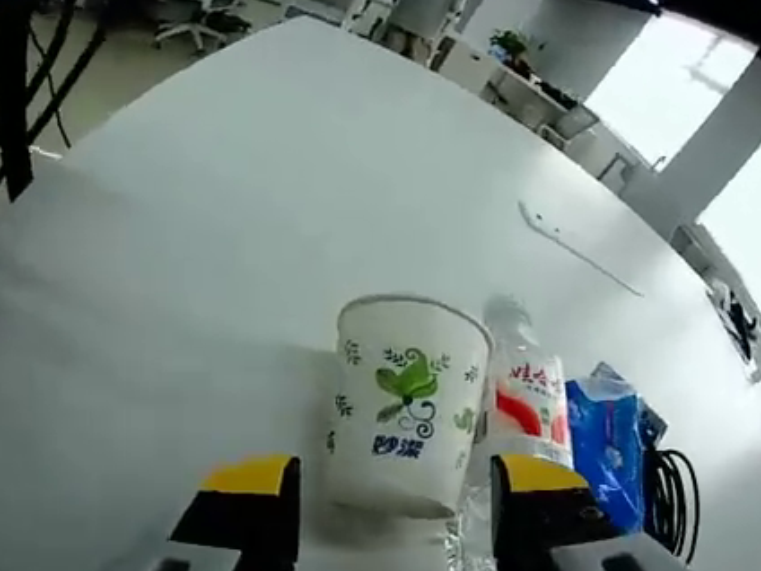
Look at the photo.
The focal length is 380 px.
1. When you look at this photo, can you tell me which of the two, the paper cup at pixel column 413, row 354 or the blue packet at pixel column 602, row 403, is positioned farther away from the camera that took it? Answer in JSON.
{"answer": "blue packet"}
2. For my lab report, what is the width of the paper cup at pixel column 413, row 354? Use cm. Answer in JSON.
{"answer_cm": 5.6}
